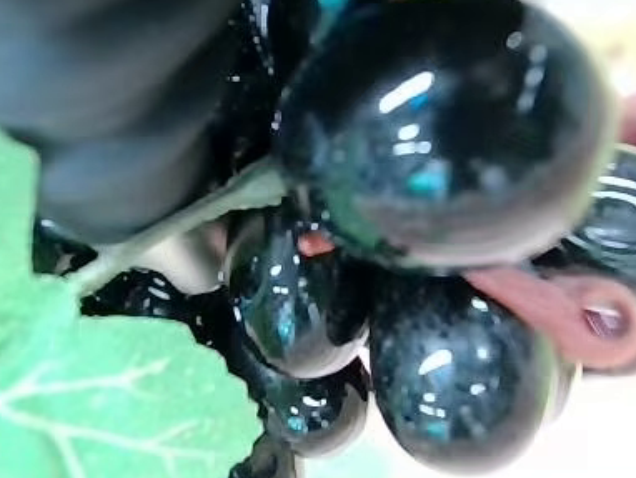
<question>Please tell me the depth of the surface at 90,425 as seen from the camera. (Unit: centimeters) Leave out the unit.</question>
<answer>7</answer>
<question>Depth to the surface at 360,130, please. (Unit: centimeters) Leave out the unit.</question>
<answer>6</answer>
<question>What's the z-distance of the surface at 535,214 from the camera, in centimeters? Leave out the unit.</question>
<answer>6</answer>
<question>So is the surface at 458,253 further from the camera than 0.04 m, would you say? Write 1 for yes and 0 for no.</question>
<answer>1</answer>
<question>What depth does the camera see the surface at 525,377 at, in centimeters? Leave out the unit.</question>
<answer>8</answer>
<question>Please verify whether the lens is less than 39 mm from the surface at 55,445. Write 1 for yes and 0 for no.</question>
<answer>0</answer>
